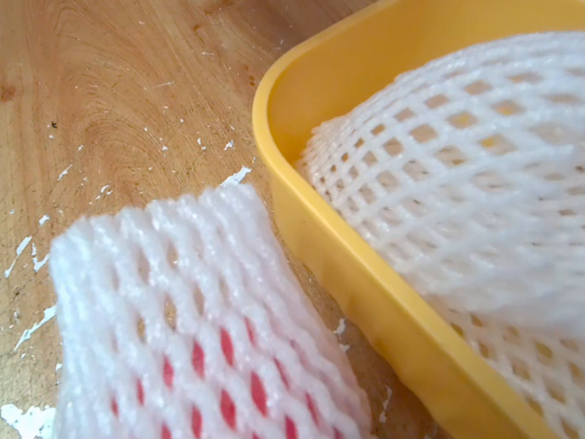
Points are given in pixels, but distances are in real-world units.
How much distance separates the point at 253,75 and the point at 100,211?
133 millimetres

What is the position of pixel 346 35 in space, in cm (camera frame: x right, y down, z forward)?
(2.2, -7.6, 19.0)

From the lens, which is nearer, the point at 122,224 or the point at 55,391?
the point at 122,224

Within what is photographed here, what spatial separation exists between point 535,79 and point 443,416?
0.335ft

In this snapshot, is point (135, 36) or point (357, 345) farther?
point (135, 36)

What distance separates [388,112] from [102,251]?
0.094 m

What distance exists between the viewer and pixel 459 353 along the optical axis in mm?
106

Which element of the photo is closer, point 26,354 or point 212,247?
point 212,247

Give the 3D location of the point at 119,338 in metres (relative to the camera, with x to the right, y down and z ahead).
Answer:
(-0.034, 0.022, 0.075)

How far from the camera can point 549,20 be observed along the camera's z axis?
0.212 meters

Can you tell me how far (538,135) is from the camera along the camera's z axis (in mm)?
116

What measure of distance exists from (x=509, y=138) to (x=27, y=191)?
225 mm

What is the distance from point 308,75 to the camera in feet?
0.603

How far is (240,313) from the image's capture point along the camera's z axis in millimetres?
82

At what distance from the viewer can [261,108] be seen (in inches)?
6.18

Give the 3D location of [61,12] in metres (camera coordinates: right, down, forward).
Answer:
(-0.189, -0.157, 0.308)

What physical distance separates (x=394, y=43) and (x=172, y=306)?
182 millimetres

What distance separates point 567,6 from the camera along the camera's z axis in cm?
20.6

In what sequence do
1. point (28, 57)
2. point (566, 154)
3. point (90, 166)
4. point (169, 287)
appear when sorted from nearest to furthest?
point (169, 287) < point (566, 154) < point (90, 166) < point (28, 57)

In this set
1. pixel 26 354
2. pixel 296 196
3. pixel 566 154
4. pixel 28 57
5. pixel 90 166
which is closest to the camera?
pixel 566 154

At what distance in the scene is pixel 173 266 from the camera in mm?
85

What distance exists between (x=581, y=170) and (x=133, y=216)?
0.384ft

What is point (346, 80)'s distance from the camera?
20.5 cm
